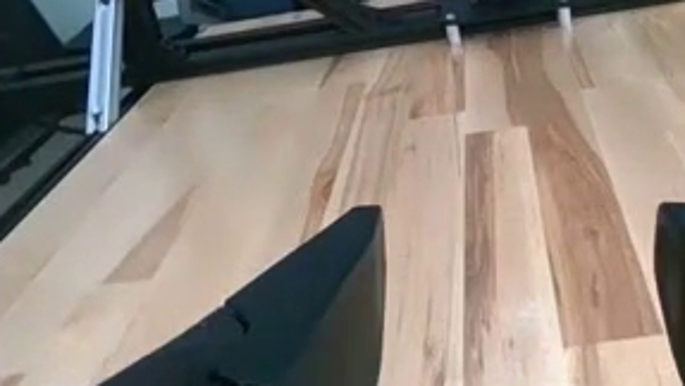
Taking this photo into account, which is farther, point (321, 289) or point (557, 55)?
point (557, 55)

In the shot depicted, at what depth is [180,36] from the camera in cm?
85.7

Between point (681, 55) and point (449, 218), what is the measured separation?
0.273 metres

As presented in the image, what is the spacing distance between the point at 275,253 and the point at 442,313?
0.423ft

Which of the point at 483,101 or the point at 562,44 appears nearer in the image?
the point at 483,101

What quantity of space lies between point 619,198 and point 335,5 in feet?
1.435

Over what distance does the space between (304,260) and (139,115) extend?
70.1 centimetres

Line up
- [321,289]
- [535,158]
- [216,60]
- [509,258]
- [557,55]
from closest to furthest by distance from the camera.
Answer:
[321,289] → [509,258] → [535,158] → [557,55] → [216,60]

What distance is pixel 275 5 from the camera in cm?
99.4

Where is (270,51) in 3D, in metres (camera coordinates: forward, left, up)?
(0.803, 0.071, 0.146)

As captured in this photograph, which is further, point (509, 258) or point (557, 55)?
point (557, 55)

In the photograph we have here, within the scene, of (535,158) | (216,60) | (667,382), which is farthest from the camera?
(216,60)

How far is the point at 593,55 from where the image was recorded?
628 mm

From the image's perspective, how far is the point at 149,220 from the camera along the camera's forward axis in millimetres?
557

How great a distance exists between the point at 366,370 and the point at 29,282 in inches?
18.51

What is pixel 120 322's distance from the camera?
45.2 centimetres

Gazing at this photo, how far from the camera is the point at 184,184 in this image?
0.596 metres

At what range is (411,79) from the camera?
67.5 cm

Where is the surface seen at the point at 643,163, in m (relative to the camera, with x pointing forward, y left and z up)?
(0.457, -0.186, 0.017)

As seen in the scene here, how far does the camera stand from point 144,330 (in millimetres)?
441

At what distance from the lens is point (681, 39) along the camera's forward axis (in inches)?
24.20

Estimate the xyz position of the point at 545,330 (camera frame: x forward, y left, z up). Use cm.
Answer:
(35.3, -9.3, -6.3)
